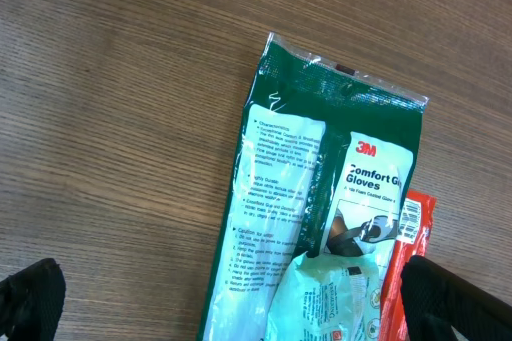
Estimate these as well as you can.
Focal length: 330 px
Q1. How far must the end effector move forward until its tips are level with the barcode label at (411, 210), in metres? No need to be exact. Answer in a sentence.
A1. Along the tool axis, the barcode label at (411, 210) sits beyond the tool tip by 0.13 metres.

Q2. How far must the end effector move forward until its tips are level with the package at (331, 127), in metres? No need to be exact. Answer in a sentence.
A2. Along the tool axis, the package at (331, 127) sits beyond the tool tip by 0.13 metres.

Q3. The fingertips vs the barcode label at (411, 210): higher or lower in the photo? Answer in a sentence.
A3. The fingertips are lower in the photo.

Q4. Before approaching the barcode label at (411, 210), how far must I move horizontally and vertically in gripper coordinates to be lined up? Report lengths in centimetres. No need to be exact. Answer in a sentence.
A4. In gripper coordinates, pointing the fingers straight at the barcode label at (411, 210) calls for a shift of 13 centimetres to the right and 6 centimetres down.

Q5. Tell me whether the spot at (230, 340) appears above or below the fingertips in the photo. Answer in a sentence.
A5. In the photo, the spot at (230, 340) is below the fingertips.

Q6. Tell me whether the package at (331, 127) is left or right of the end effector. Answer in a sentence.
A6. To line up with the package at (331, 127), the gripper must shift right.

